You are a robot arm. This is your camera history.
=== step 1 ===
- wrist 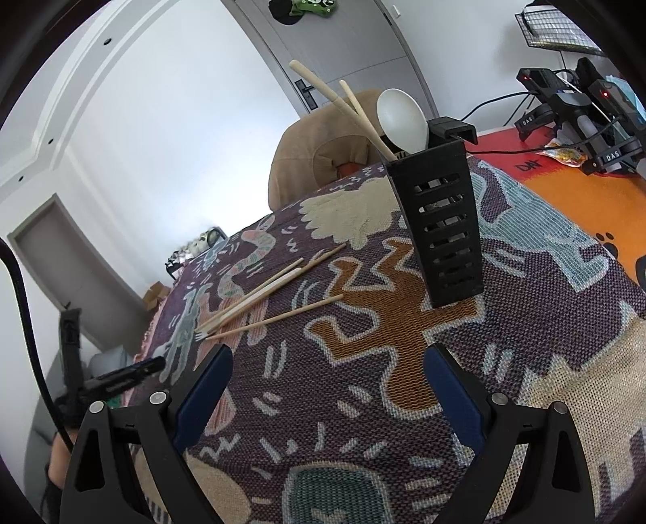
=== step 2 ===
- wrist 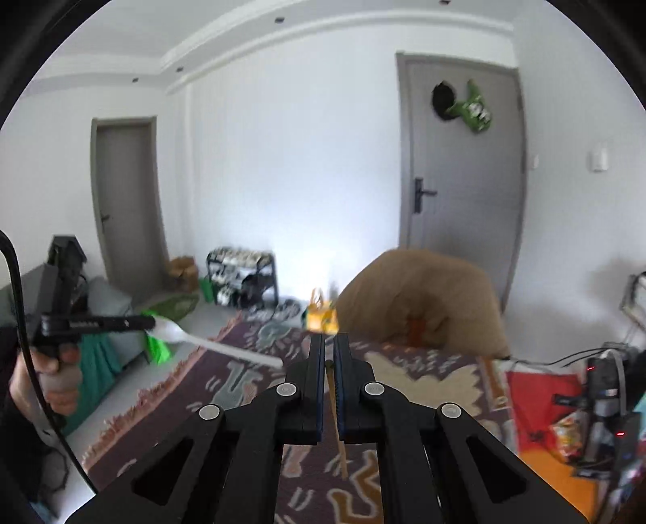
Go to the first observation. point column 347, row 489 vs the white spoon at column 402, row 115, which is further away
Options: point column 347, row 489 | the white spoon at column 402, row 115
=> the white spoon at column 402, row 115
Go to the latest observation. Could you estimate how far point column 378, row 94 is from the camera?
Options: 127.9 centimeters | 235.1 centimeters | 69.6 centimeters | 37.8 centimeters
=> 127.9 centimeters
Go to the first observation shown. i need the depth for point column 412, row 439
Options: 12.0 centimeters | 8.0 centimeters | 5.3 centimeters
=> 12.0 centimeters
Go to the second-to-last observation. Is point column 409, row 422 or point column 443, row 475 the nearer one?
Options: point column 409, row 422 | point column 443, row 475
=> point column 443, row 475
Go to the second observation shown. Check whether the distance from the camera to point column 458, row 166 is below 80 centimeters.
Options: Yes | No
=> No
